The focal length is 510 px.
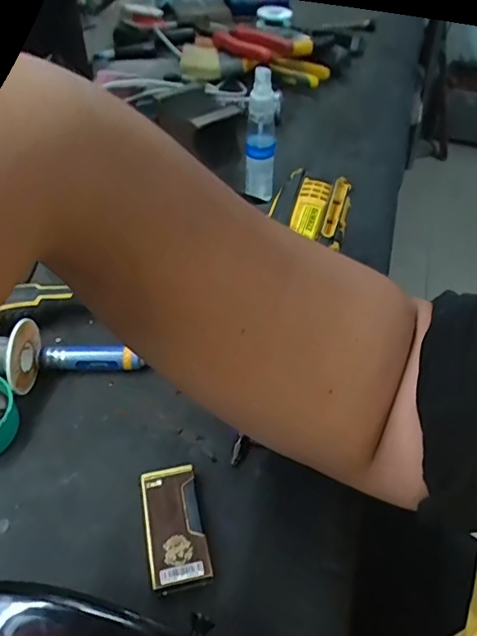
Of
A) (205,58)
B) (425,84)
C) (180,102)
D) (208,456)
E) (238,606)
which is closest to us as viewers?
(238,606)

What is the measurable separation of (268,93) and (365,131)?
0.195 meters

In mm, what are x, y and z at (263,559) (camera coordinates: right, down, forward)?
(15, 144, 302)

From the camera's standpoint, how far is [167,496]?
31.4 centimetres

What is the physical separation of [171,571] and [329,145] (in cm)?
52.5

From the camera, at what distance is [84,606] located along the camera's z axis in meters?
0.248

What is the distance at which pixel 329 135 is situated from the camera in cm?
62.9

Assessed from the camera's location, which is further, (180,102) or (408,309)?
(180,102)

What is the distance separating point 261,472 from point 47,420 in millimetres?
160

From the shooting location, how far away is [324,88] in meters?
0.780

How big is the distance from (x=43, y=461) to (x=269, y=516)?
0.512ft

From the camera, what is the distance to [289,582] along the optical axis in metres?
0.294

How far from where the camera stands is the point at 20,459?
0.345 meters

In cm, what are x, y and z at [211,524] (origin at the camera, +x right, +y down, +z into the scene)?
(-1.6, 12.8, 31.3)

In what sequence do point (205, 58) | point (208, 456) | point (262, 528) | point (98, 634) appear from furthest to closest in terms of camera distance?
point (205, 58)
point (208, 456)
point (262, 528)
point (98, 634)

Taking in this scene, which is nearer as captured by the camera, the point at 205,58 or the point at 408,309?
the point at 408,309

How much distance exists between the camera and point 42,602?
0.807 feet

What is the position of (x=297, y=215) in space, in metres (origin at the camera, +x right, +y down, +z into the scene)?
(0.045, -0.078, 0.385)

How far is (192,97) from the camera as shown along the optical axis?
63.7 cm

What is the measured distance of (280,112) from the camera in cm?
64.5

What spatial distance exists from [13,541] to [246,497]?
0.469 feet

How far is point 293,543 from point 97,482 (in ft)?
0.432

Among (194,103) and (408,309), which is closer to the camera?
(408,309)
